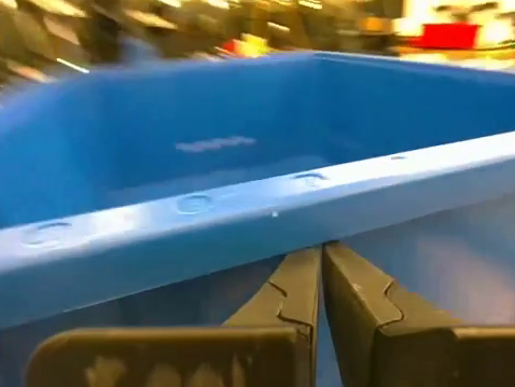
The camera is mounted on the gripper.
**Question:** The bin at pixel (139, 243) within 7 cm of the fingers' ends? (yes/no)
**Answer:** yes

